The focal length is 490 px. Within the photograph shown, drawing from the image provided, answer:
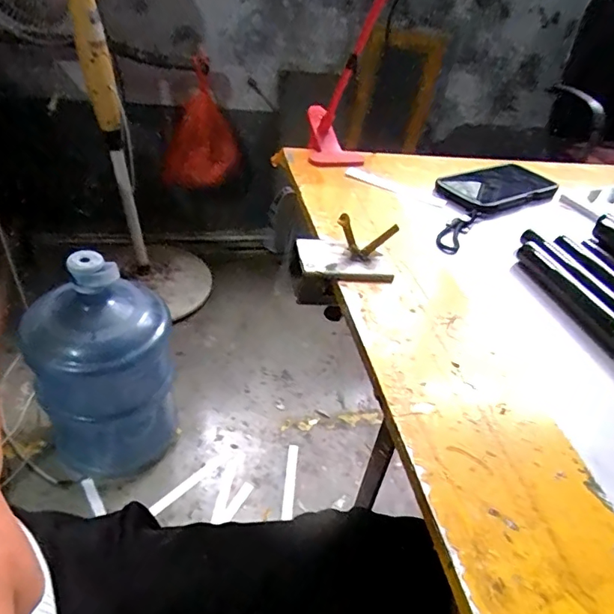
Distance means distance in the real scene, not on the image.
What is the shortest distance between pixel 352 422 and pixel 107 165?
101.6cm

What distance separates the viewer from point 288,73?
4.882 feet

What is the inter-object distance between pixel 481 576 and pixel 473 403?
0.11 meters

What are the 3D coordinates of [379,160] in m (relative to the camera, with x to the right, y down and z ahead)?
(0.094, -0.190, 0.638)

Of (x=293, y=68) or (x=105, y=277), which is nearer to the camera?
(x=105, y=277)

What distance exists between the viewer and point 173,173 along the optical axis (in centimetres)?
147.8

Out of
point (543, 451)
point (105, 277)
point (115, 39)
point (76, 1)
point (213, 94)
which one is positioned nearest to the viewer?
point (543, 451)

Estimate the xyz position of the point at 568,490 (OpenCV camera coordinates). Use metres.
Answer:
(0.154, 0.108, 0.289)

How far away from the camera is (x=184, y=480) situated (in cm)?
104.2

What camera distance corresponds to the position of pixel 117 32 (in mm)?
1319

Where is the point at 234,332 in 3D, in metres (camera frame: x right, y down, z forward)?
(-0.202, 0.072, 1.372)

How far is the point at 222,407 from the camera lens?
1174mm

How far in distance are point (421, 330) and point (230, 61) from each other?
1318 mm

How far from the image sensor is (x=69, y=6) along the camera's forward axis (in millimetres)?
1030

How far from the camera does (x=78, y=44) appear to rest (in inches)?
41.99

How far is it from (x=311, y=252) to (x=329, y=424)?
2.696ft

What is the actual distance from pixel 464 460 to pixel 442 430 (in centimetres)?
2.3

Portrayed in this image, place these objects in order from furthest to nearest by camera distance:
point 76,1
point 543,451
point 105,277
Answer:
point 76,1 > point 105,277 > point 543,451

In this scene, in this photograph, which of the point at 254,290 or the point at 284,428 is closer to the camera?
the point at 284,428

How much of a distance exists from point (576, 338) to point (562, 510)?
18.0 centimetres

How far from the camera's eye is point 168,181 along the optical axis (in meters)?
1.48

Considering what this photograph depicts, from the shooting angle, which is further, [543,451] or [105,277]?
[105,277]

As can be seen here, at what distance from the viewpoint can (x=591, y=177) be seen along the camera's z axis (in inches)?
27.59
